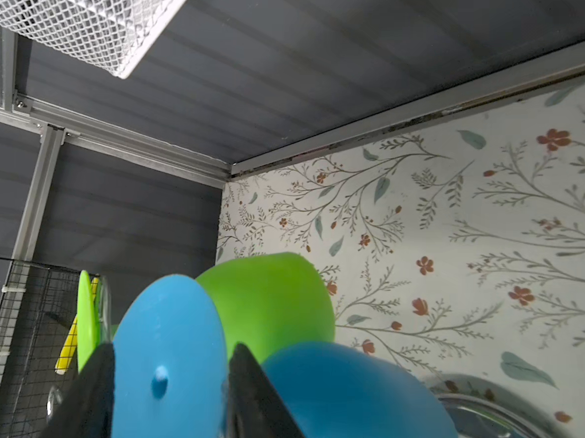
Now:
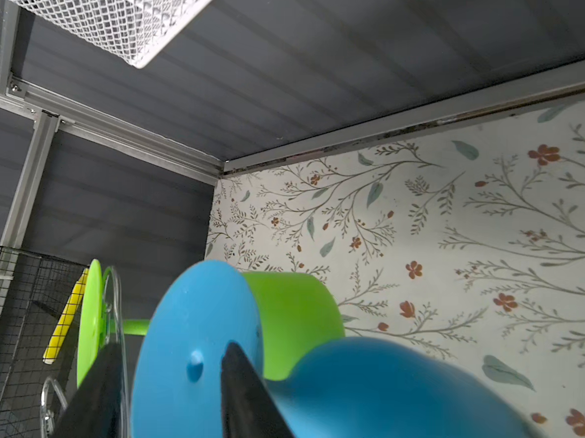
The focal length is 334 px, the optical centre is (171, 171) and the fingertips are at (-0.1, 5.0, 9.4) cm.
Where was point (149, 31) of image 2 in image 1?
[126, 43]
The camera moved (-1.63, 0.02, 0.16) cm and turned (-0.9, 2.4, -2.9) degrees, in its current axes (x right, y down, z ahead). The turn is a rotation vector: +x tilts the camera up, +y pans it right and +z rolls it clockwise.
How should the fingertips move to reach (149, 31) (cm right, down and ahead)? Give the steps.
In image 1: (126, 43)
Lens distortion: small
Without the rotation = (126, 43) rotated by (0.9, -2.4, 2.9) degrees = (118, 34)
Parallax in x = 118 - 149 = -31 px
Pixels from centre = 118 - 171 = -53 px
Depth = (focal length * move right - pixels from centre * move ahead) / parallax = (334 * (-1.63) - (-53) * 0.16) / (-31) = (-544.42 - (-8.48)) / (-31) = -535.94 / (-31) = 17.3 cm
Right of the camera ≈ -1.1 cm
Down from the camera ≈ -6.8 cm
From the fingertips = (right, down, depth) - fingertips = (-1.1, -6.8, 17.3) - (-0.1, 5.0, 9.4) = (-1.0, -11.8, 7.9) cm
Between the fingers? no
